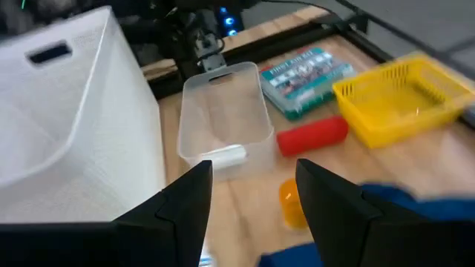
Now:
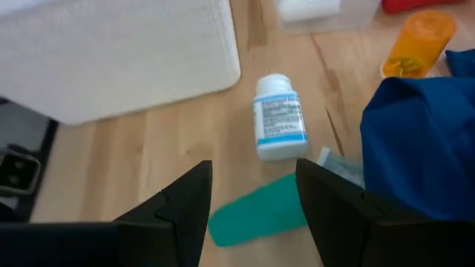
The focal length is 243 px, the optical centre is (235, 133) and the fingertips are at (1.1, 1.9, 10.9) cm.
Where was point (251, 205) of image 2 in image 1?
out of view
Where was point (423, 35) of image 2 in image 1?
[292, 199]
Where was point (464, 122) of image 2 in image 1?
out of view
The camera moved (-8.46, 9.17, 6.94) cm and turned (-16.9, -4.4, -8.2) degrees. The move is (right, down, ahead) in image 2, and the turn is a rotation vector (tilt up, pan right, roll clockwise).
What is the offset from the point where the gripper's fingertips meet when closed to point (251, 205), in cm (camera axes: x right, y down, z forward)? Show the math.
In image 1: out of view, so can't triangulate
Estimated depth ≈ 22.9 cm
Right of the camera = (x - centre x) * depth / focal length = (251 - 235) * 22.9 / 243 = 1.5 cm
Down from the camera = (y - centre y) * depth / focal length = (205 - 133) * 22.9 / 243 = 6.8 cm
Offset = (right, down, depth) - fingertips = (1.5, 6.8, 22.9) - (1.1, 1.9, 10.9) = (0.4, 4.9, 12.0) cm
Between the fingers? no
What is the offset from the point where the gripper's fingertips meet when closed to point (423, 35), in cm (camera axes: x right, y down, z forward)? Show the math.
In image 1: (292, 199)
Lens distortion: small
Without the rotation = (292, 199) rotated by (16.9, 4.4, 8.2) degrees = (305, 135)
Disparity in x = 305 - 423 = -118 px
Pixels from centre = 305 - 235 = 70 px
Depth = (focal length * move right - pixels from centre * move ahead) / disparity = (243 * (-8.46) - 70 * 6.94) / (-118) = (-2055.78 - 485.8) / (-118) = -2541.58 / (-118) = 21.5 cm
Right of the camera ≈ 16.9 cm
Down from the camera ≈ -8.8 cm
Offset = (right, down, depth) - fingertips = (16.9, -8.8, 21.5) - (1.1, 1.9, 10.9) = (15.8, -10.7, 10.6) cm
Between the fingers? no
